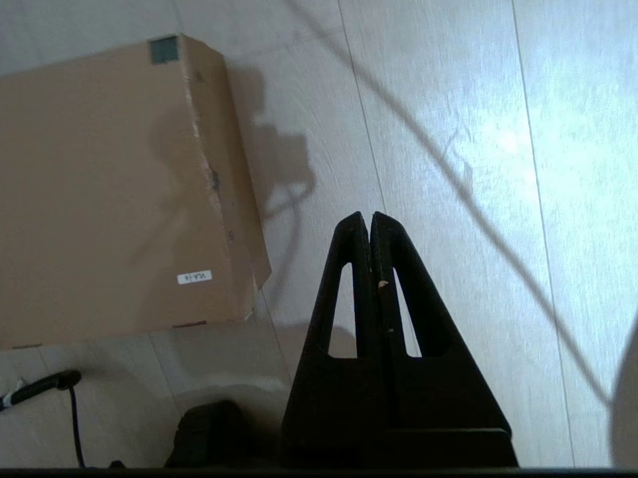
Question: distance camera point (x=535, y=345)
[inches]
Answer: 23.9 inches from the camera.

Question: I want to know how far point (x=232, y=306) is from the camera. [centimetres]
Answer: Roughly 47.6 centimetres.

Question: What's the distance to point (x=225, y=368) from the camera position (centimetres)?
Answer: That's 68.9 centimetres.

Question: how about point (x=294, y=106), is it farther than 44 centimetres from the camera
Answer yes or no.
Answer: yes

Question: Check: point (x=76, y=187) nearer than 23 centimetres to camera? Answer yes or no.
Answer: no

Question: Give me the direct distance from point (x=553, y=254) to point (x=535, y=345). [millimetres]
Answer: Approximately 138 millimetres.

